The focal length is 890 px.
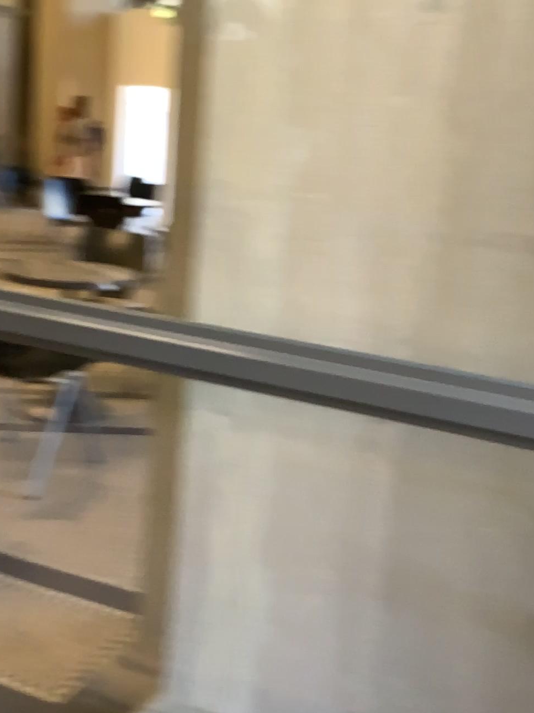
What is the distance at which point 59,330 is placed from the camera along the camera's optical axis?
1.39 metres

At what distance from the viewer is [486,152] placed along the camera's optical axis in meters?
1.46

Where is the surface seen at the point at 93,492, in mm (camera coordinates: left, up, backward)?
(679, -531, -3570)

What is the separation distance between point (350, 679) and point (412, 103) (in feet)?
3.58

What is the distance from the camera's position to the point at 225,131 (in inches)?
64.8

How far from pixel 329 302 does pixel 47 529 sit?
1.99 meters

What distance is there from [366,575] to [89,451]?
2463 mm

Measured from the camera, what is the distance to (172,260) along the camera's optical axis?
6.64 feet

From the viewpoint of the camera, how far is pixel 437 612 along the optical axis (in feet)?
5.43

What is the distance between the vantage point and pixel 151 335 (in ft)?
4.34

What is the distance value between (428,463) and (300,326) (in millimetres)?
341

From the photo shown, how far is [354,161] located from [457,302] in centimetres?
31

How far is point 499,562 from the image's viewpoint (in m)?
1.59

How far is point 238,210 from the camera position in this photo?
166 centimetres

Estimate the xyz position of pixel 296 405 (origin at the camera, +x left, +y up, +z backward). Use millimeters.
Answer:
(-55, -92, -1684)

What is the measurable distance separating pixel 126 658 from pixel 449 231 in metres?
1.33

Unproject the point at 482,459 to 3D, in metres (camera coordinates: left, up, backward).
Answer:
(-0.38, -0.18, -1.55)

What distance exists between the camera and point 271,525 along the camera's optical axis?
1.77 metres
